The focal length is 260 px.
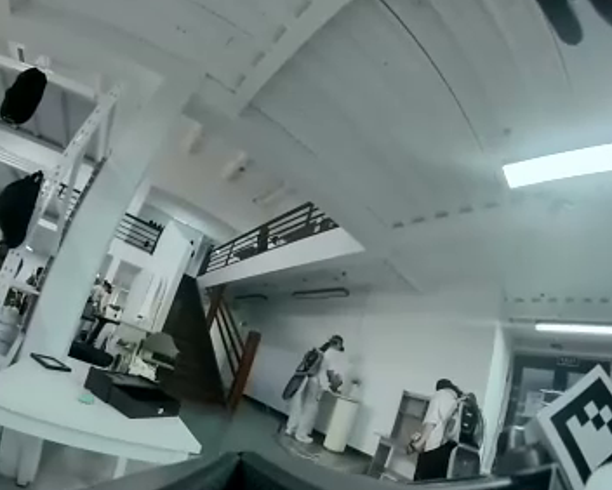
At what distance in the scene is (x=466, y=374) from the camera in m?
2.715

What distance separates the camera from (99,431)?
0.360 metres

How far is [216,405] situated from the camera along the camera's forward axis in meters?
3.027

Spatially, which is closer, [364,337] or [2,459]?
[2,459]

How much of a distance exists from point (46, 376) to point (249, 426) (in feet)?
9.417

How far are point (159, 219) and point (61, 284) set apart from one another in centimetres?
597.5

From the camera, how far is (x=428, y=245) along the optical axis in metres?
2.968

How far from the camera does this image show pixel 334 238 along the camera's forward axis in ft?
11.702

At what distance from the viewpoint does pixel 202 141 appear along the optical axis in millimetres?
6029

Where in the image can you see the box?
[134, 393]

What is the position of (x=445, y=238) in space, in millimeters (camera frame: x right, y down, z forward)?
(1440, -113, 2759)

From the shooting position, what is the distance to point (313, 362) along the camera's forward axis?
317.0cm

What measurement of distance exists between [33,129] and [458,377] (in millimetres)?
4325

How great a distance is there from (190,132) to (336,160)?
15.887 ft

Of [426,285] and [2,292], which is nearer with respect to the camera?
[2,292]

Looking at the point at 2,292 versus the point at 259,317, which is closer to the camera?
the point at 2,292

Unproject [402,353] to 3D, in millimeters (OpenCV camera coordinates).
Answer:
(1330, 1348, 3300)

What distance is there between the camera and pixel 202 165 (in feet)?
20.786
